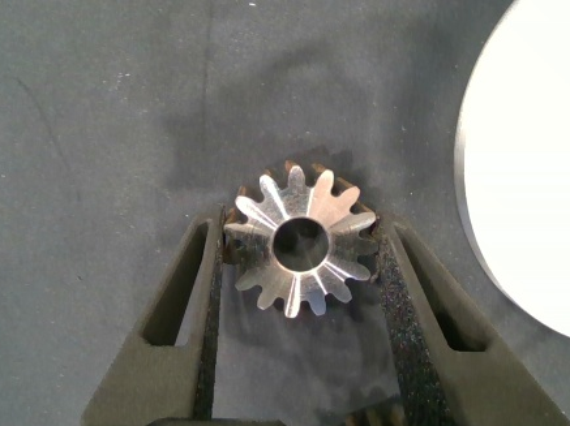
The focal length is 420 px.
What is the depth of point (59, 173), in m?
0.13
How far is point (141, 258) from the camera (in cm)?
13.7
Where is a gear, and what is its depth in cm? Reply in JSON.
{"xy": [301, 241], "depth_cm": 13.1}
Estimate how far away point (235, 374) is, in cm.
14.8
